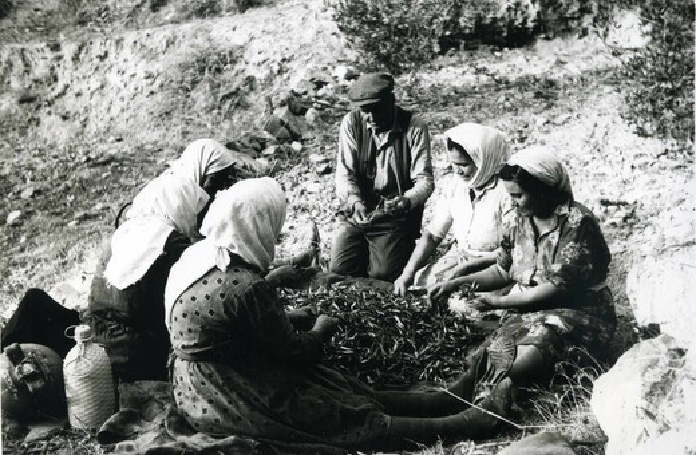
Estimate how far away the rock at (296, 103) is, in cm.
912.1
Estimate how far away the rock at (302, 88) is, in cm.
922.7
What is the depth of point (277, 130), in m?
8.87
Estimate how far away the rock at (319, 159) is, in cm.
856.2
